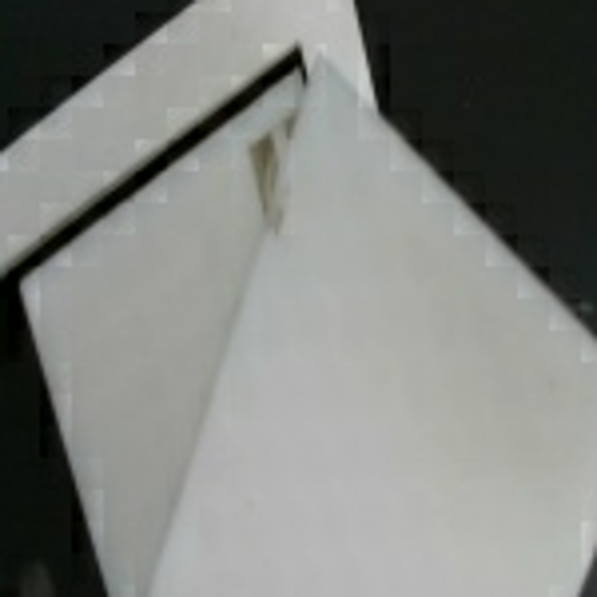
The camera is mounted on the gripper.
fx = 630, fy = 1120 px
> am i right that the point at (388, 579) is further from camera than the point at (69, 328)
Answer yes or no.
no
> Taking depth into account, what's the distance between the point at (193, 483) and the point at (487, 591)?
~0.043m
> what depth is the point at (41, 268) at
~0.117m
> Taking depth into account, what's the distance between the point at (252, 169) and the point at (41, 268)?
~0.040m
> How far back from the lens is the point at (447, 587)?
~0.090m
